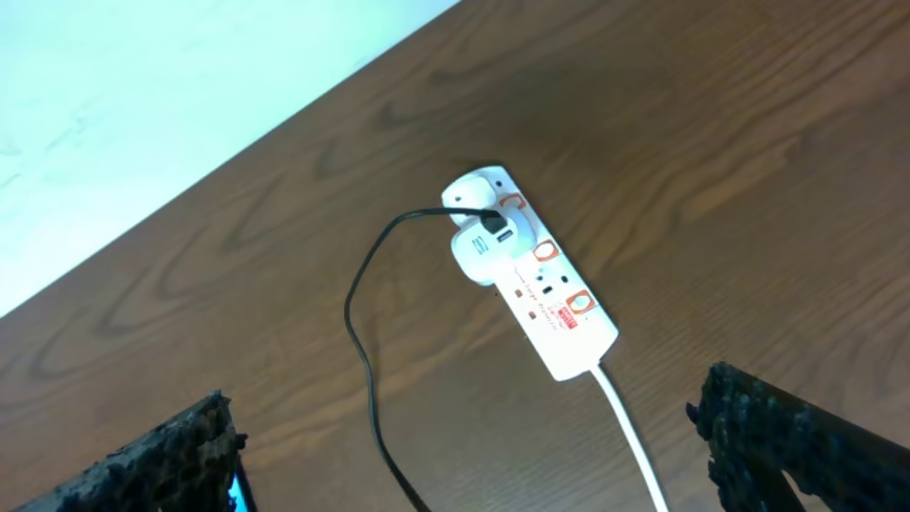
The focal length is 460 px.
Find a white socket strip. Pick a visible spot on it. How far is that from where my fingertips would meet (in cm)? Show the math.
Where the fingertips would meet: pixel (449, 423), depth: about 9.5 cm
White socket strip: pixel (555, 305), depth: about 39.0 cm
Ahead = object depth - fingertip depth = 39.0 - 9.5 = 29.5 cm
Right of the fingertips: about 8.9 cm
Down from the fingertips: about 0.9 cm
Total distance = sqrt(ahead^2 + right^2 + down^2) = sqrt(29.5^2 + 8.9^2 + 0.9^2) = 30.8 cm
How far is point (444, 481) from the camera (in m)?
0.404
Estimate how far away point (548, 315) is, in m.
0.390
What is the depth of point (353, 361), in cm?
45.7
